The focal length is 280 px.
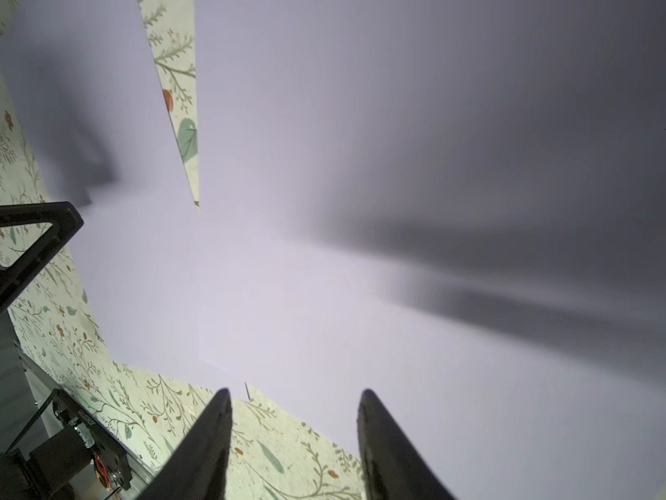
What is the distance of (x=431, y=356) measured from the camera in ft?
0.414

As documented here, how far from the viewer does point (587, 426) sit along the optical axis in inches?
4.33

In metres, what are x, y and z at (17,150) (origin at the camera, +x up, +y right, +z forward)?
(0.097, -0.328, 0.250)

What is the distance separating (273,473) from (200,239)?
0.168 metres

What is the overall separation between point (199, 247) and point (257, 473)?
0.559 ft

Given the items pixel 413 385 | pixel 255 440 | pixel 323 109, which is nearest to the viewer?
pixel 323 109

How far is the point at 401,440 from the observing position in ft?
0.242

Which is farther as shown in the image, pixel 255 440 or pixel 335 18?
pixel 255 440

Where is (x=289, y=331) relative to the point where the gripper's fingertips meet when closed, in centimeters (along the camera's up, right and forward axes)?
(0.7, -1.3, 6.1)

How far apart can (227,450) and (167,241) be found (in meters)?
0.140

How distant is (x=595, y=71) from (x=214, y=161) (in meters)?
0.147

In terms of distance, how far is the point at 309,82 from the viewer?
113 millimetres

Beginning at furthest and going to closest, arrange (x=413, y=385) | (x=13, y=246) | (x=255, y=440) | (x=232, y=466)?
(x=13, y=246) > (x=232, y=466) > (x=255, y=440) > (x=413, y=385)

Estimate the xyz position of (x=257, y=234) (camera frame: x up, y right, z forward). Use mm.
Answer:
(8, -41, 146)

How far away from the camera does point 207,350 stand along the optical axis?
0.196 metres

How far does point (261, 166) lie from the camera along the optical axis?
0.436 feet

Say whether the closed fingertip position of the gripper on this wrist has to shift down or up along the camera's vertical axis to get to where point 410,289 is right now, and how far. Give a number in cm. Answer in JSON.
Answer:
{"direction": "up", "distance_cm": 3.4}

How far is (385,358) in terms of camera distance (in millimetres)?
136

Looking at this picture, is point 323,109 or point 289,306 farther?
point 289,306

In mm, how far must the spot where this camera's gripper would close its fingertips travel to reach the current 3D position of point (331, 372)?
59

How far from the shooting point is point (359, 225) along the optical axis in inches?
4.81

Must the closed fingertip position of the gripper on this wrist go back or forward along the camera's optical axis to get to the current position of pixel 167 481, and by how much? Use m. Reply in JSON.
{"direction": "back", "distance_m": 0.038}

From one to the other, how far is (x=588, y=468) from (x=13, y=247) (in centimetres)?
58.7

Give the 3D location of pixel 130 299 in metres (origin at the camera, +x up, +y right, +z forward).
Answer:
(-0.041, -0.178, 0.226)

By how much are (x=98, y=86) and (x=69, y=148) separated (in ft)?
0.241

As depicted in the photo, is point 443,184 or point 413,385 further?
point 413,385

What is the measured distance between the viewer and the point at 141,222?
0.186 meters
